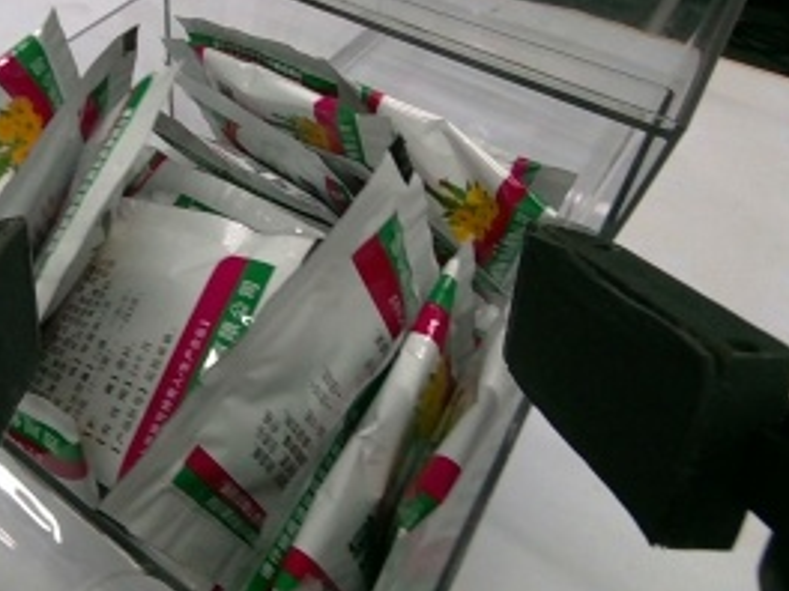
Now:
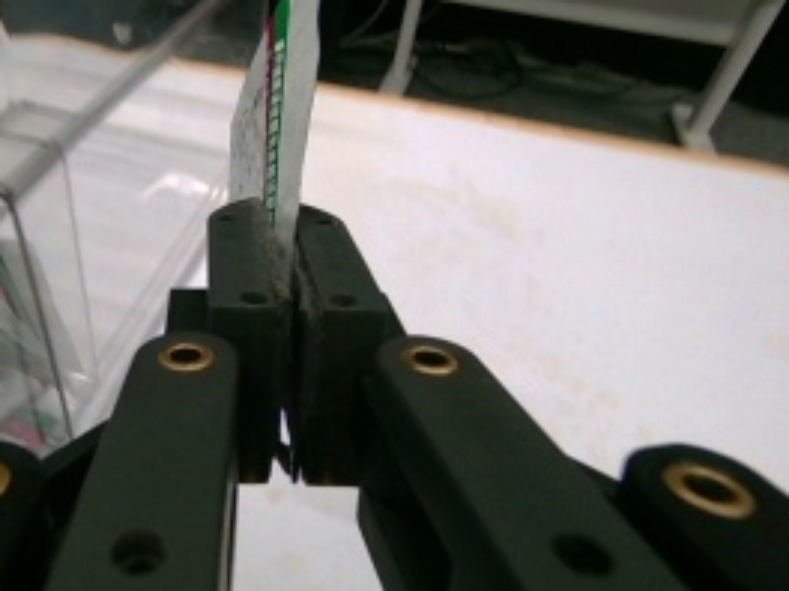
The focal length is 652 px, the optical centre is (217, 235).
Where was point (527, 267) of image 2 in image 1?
out of view
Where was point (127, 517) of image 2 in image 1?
on the gripper
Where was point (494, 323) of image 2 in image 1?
out of view
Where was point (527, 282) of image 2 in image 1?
out of view
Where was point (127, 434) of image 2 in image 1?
on the gripper
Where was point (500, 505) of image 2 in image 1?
on the gripper
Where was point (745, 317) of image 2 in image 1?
out of view
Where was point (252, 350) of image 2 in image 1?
on the gripper
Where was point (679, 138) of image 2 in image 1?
out of view
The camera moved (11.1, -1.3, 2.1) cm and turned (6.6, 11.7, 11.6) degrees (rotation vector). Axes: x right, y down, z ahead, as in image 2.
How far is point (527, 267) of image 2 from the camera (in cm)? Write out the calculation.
Same point in image 1: out of view, so can't triangulate
Estimated depth ≈ 28.7 cm
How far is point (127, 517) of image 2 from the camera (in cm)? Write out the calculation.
Same point in image 1: it moves with the camera, so can't triangulate
Estimated depth ≈ 5.0 cm
